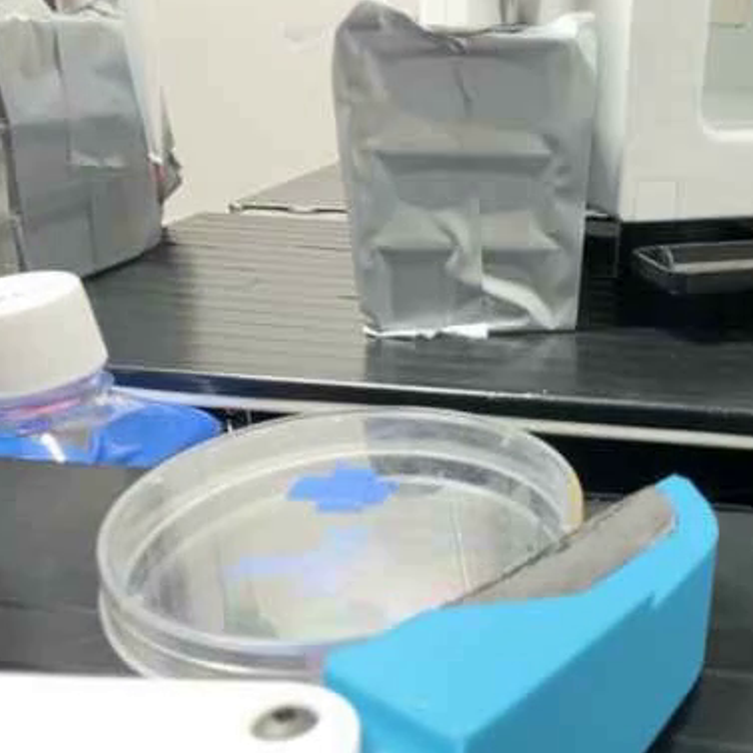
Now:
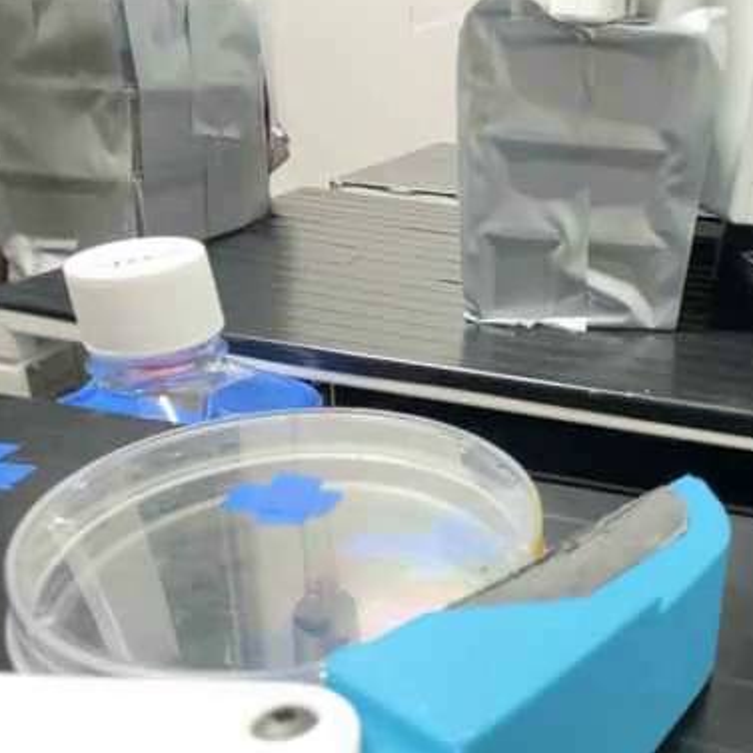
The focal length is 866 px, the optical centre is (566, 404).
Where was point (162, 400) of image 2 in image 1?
[46, 439]
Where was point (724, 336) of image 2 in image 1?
[623, 332]
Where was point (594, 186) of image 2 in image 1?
[482, 194]
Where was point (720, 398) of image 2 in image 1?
[618, 392]
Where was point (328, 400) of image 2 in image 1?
[229, 425]
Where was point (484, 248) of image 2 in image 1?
[378, 262]
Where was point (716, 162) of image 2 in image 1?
[600, 163]
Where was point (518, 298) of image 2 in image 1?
[417, 309]
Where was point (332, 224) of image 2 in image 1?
[230, 248]
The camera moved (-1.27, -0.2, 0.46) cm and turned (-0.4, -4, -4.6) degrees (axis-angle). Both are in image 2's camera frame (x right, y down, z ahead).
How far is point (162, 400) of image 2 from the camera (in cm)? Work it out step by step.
Match in image 1: (46, 439)
Lens distortion: too large to triangulate
Depth by eye ~ 26.2 cm
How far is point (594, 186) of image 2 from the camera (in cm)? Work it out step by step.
Match in image 1: (482, 194)
Lens distortion: small
Without the rotation = (482, 194) rotated by (0.4, 4, 4.6) degrees = (560, 185)
Parallax in x = 560 - 594 = -34 px
Pixels from centre = 560 - 566 = -6 px
Depth = (focal length * move right - pixels from centre * move ahead) / parallax = (866 * (-1.27) - (-6) * 0.46) / (-34) = (-1099.82 - (-2.76)) / (-34) = -1097.06 / (-34) = 32.3 cm
